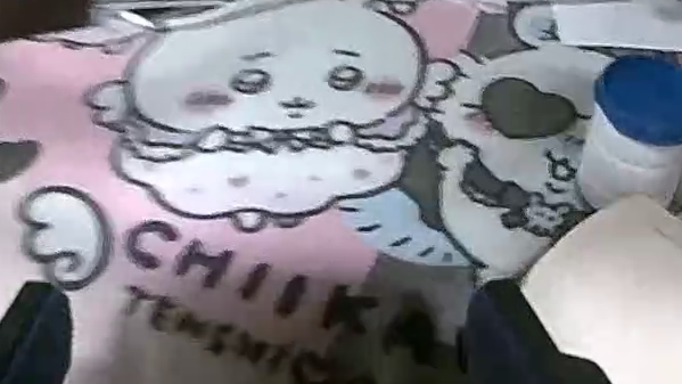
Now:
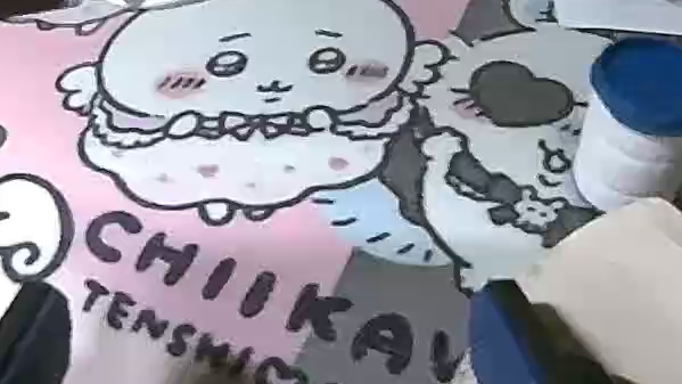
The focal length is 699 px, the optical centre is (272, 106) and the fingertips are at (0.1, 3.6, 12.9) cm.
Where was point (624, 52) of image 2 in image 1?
[622, 68]
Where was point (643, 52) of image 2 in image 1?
[640, 68]
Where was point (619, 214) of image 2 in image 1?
[621, 217]
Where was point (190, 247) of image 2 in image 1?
[225, 254]
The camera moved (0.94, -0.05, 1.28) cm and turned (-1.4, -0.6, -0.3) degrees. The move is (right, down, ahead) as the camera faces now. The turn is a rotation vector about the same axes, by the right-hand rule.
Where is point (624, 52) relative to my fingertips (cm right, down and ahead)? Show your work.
Same point in image 1: (622, 68)
Lens distortion: too large to triangulate
Depth by eye ~ 14.7 cm
Right of the camera ~ 8.2 cm
Down from the camera ~ -1.2 cm
From the fingertips = (right, down, depth) - fingertips = (8.2, -1.2, 14.7) - (0.1, 3.6, 12.9) = (8.1, -4.8, 1.8) cm
If I closed now, would that point be between the fingertips? no
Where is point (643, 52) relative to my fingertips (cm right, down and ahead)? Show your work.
Same point in image 1: (640, 68)
Lens distortion: too large to triangulate
Depth by eye ~ 14.6 cm
Right of the camera ~ 8.6 cm
Down from the camera ~ -1.2 cm
From the fingertips = (right, down, depth) - fingertips = (8.6, -1.2, 14.6) - (0.1, 3.6, 12.9) = (8.5, -4.8, 1.7) cm
If I closed now, would that point be between the fingertips? no
